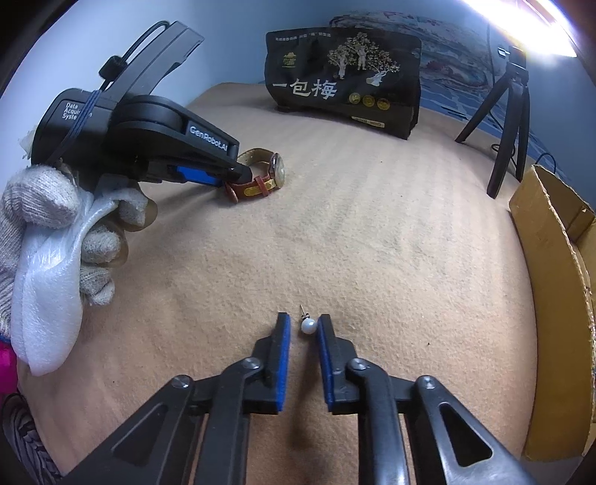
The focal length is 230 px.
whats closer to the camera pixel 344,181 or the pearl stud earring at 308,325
The nearer one is the pearl stud earring at 308,325.

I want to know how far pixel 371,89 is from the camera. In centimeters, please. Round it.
22 cm or so.

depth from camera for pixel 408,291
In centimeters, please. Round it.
Maybe 13 cm.

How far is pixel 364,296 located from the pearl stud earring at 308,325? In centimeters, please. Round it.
I'd say 4 cm.

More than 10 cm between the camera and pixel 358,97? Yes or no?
yes

